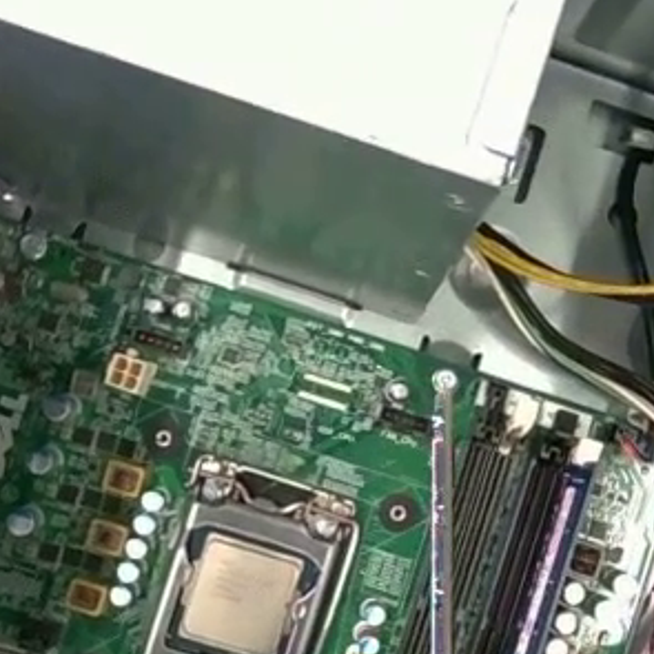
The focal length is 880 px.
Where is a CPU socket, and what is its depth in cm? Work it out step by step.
Pixel: (264, 555)
Opposite edges: (171, 568), (330, 616)
Size in the image = sqrt((330 - 171)**2 + (616 - 568)**2) = 166 px
Physical size ~ 5.0 cm
Depth = focal length * physical size / size in the image = 880 * 5.0 / 166 = 26.5 cm
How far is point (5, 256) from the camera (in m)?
0.27
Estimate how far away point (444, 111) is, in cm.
13.3
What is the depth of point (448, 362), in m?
0.28
